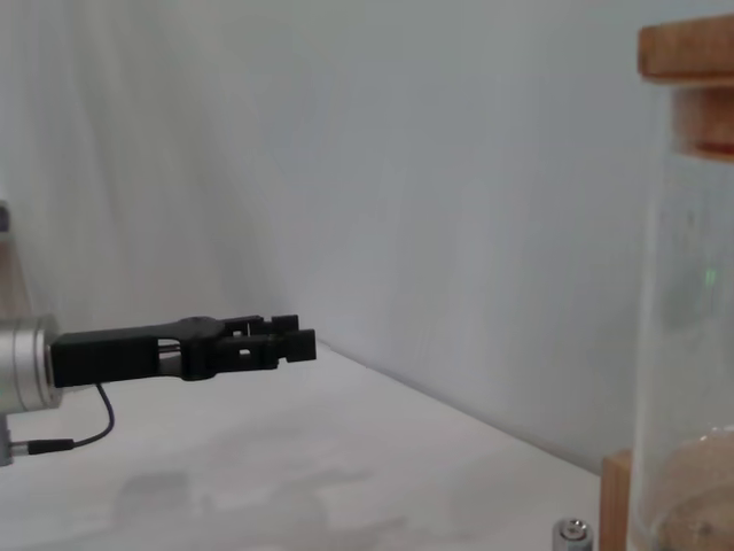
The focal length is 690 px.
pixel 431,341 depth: 70 centimetres
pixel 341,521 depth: 55 centimetres
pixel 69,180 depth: 138 centimetres
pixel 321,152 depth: 77 centimetres
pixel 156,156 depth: 108 centimetres
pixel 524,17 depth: 53 centimetres
